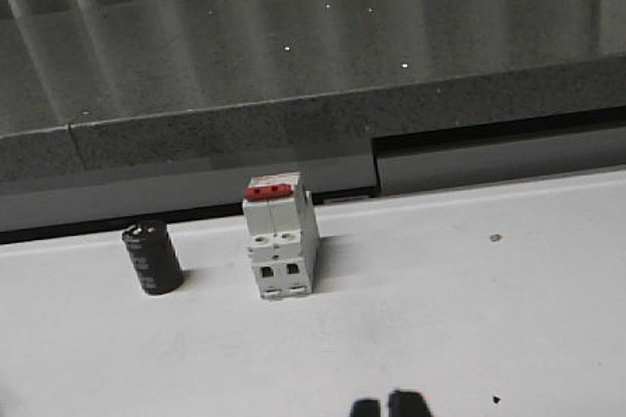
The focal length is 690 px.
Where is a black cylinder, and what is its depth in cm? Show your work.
Pixel: (146, 240)
Edges: (140, 222), (168, 292)
Apparent size = √((168 - 140)² + (292 - 222)²) = 75 px
True size ≈ 5.3 cm
Distance from the camera = focal length × true size / apparent size = 690 × 5.3 / 75 = 48.8 cm
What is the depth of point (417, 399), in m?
0.110
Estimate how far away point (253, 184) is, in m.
0.467
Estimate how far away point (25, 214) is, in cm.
58.9
